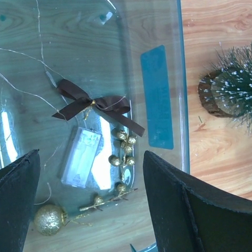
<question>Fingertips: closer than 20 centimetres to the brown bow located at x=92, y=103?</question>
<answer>yes</answer>
